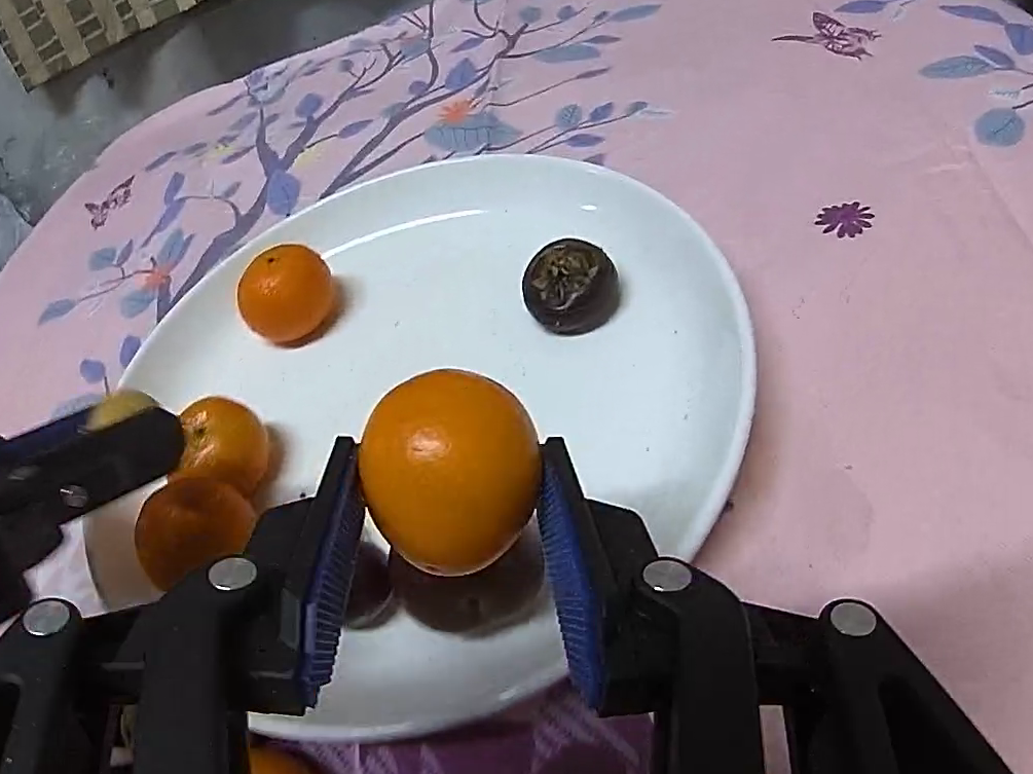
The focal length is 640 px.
Does the width of the small mandarin exceed 2.7 inches? nope
distance from camera to the dark wrinkled fruit? approximately 9.0 inches
Verify: width of the dark wrinkled fruit > 3 inches? nope
